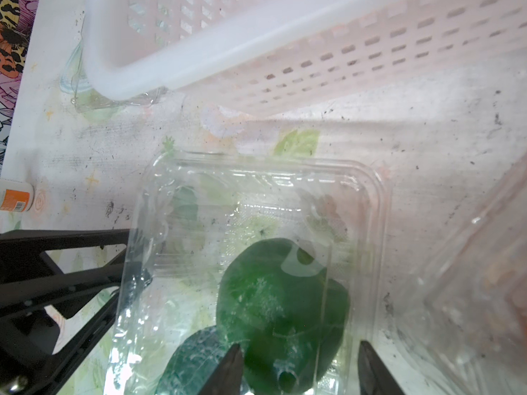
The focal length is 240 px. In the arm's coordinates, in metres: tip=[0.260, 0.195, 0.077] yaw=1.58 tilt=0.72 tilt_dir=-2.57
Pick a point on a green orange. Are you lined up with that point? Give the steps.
Green orange: pixel (280, 308)
Where the gripper would land if lowered straight down: (316, 337)
Offset right in the image ≈ -0.015 m
Offset up in the image ≈ 0.012 m
Image right, in the arm's axes = (cos(yaw), sin(yaw)) = (cos(1.58), sin(1.58)) = (-0.009, 1.000)
Image up, in the arm's axes = (-sin(yaw), cos(yaw)) = (-1.000, -0.009)
Move = offset right * image right + offset up * image up = -0.015 * (-0.009, 1.000) + 0.012 * (-1.000, -0.009) = (-0.012, -0.015) m
Target = tip + move = (0.260, 0.195) + (-0.012, -0.015) = (0.248, 0.180) m
Distance to move = sqrt((-0.012)^2 + (-0.015)^2) = 0.019 m
Lined up (within 0.02 m)? 0.019 < 0.02, so yes
